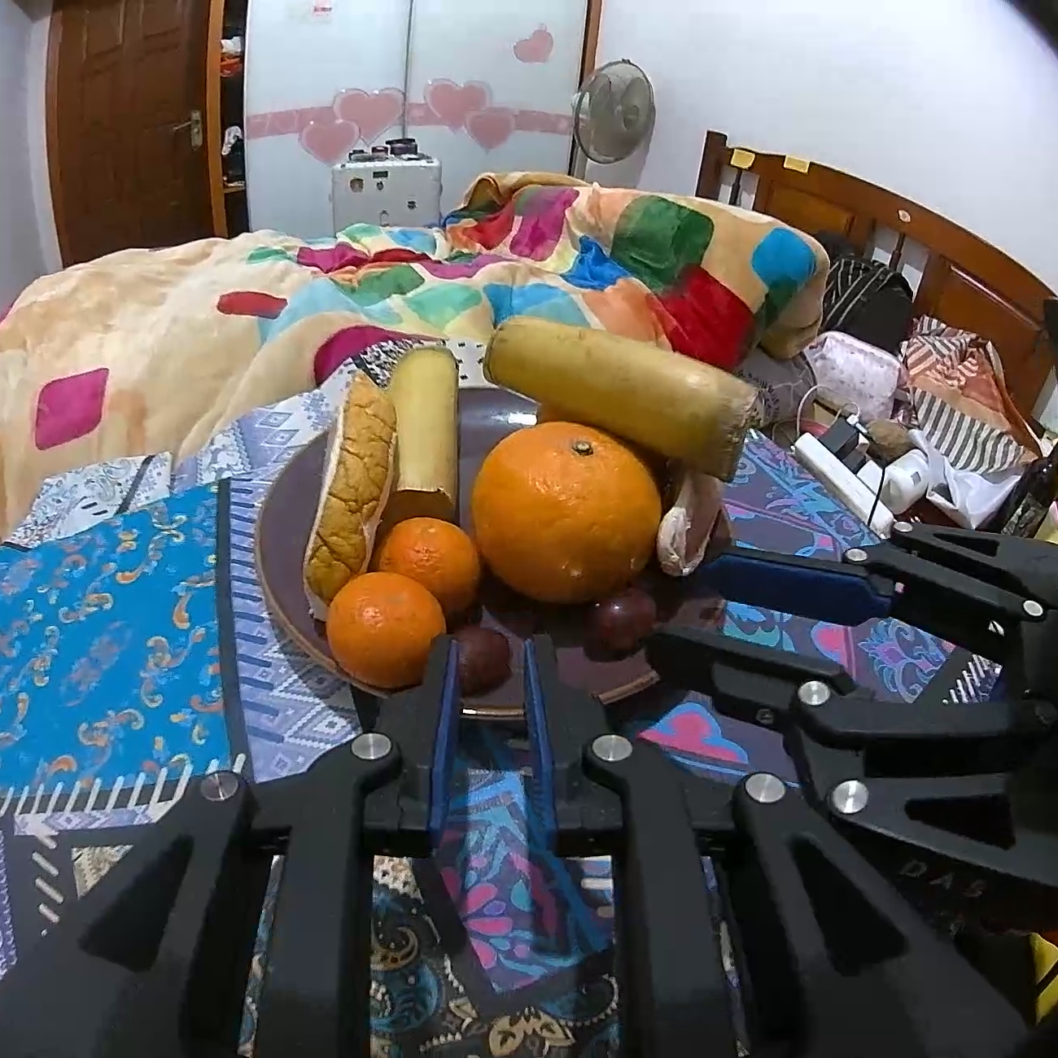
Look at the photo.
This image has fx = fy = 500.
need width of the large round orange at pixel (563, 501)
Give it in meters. It measures about 0.06 metres.
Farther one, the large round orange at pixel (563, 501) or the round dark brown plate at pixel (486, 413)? The round dark brown plate is the farther one.
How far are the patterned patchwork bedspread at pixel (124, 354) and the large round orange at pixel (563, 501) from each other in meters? Around 0.48 metres, point to point.
